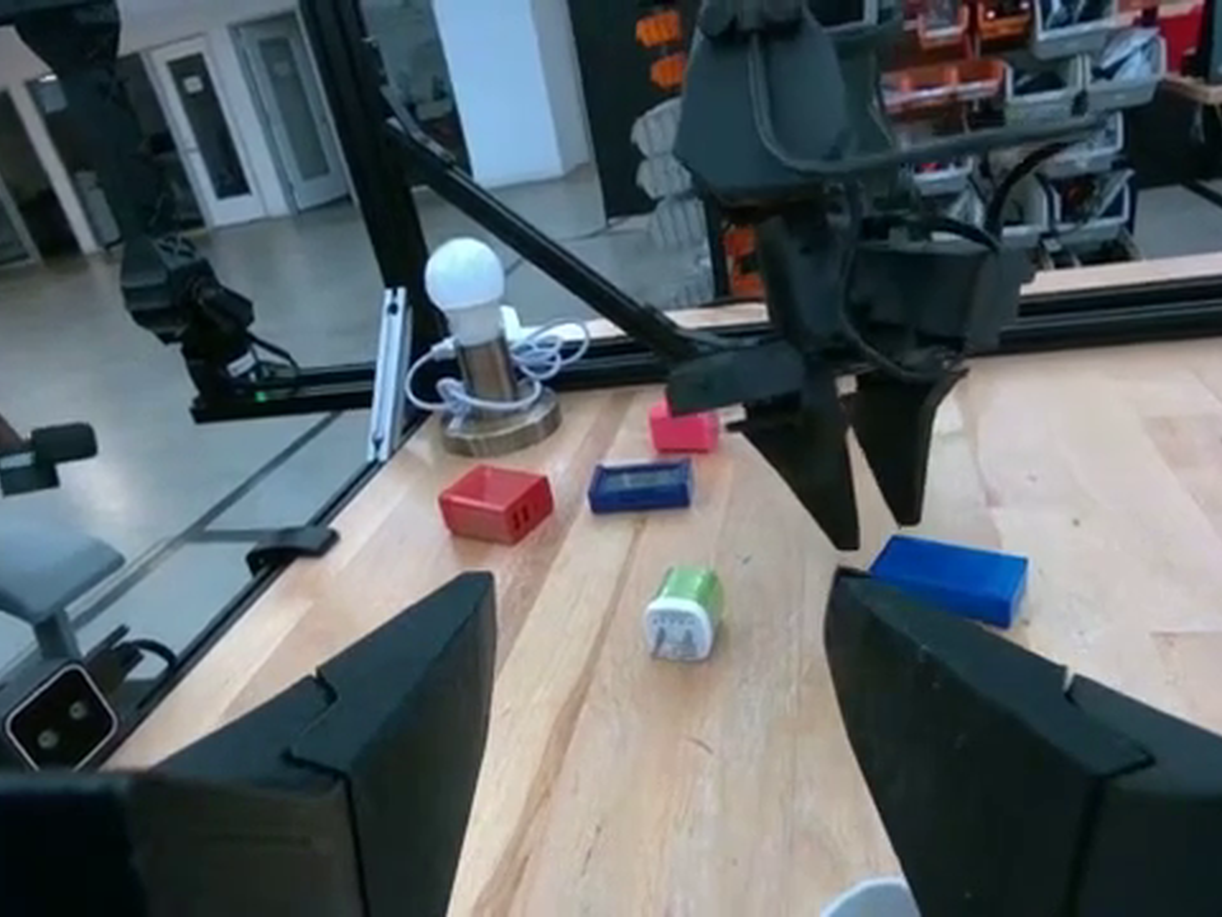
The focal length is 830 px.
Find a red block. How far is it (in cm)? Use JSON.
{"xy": [500, 497], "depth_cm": 50.1}
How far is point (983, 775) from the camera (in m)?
0.07
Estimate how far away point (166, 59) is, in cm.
491.9
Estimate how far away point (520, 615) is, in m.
0.44
